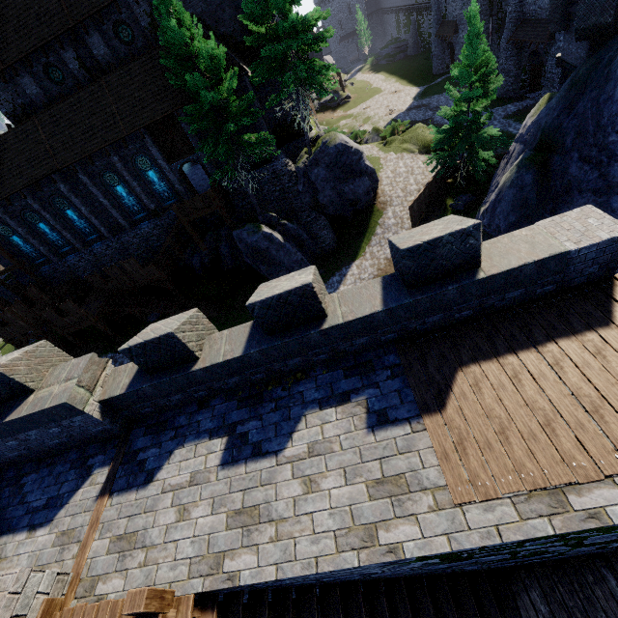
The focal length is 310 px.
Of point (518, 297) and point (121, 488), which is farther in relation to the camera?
point (121, 488)

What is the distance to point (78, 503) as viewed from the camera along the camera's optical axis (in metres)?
6.68

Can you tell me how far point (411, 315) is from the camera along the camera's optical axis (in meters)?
6.01

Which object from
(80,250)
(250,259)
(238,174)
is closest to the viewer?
(238,174)

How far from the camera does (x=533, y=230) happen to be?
230 inches

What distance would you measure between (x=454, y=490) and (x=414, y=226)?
868 inches

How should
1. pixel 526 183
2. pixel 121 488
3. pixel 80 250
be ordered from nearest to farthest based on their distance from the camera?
pixel 121 488, pixel 526 183, pixel 80 250

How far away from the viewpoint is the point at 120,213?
83.8 feet

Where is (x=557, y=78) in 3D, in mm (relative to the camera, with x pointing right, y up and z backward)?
(21815, 20205, -27109)

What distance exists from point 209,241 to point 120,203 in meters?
7.53

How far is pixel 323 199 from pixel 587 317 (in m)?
20.6

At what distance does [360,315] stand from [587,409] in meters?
3.65

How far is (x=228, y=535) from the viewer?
5137 millimetres

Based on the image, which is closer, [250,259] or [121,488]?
[121,488]

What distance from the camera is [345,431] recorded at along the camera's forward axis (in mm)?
5625

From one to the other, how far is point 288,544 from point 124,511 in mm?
3661

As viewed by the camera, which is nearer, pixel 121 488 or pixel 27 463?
pixel 121 488

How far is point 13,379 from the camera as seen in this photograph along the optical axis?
270 inches

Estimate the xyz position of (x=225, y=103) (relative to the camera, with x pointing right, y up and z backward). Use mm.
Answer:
(-4980, 12233, -18422)

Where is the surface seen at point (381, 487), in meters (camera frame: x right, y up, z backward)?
(1.14, -2.78, -4.82)

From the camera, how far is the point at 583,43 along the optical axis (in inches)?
584

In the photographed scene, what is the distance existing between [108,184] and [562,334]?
29.4m

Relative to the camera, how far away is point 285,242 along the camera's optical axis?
23406mm
